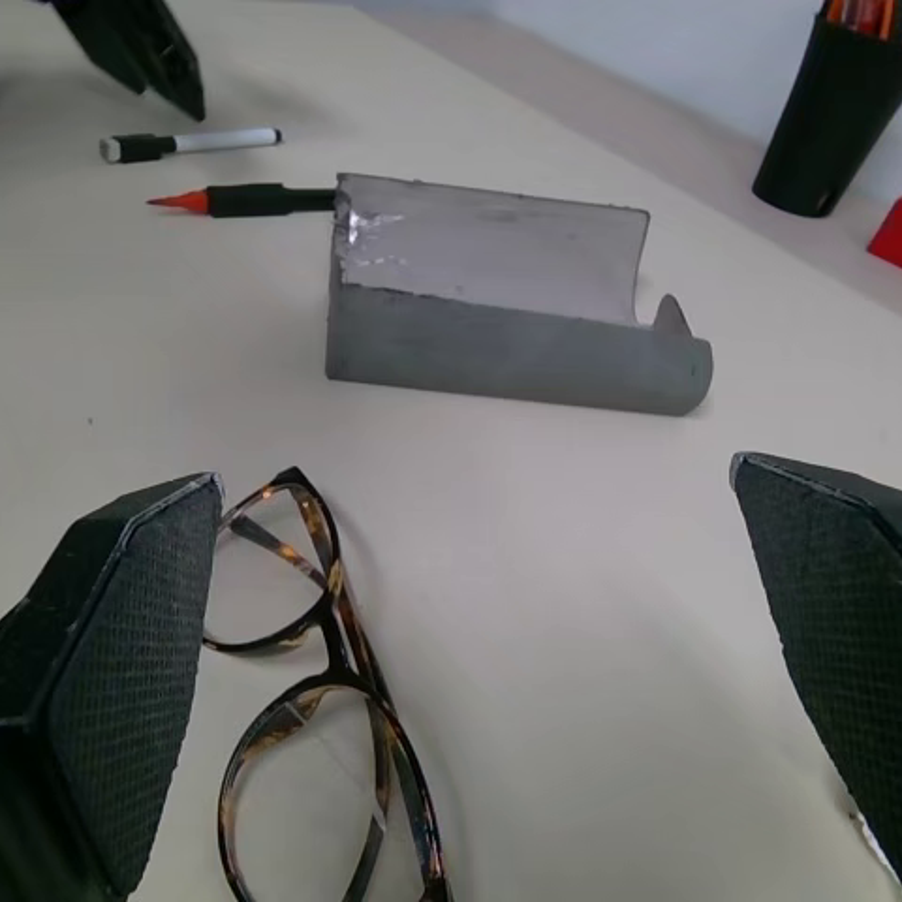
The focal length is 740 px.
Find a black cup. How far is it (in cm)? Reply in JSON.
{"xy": [820, 113], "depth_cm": 48.5}
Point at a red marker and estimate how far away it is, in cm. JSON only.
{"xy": [265, 198], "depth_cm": 38.1}
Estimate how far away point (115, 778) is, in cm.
6.6
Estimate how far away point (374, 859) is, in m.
0.16
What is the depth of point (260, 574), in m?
0.22
